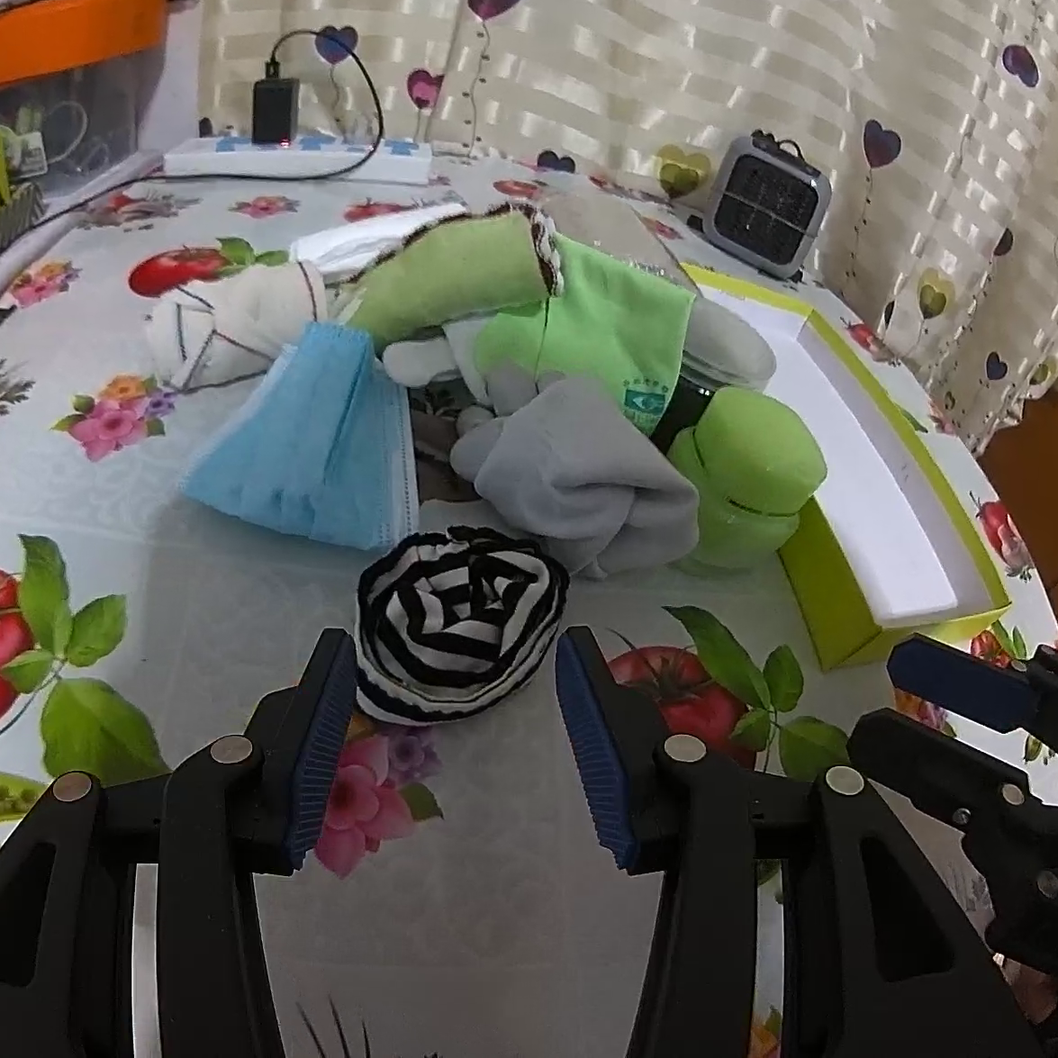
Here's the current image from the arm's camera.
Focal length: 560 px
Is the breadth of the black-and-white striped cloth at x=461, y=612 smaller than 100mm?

yes

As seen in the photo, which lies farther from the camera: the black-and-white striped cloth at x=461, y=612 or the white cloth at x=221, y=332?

the white cloth

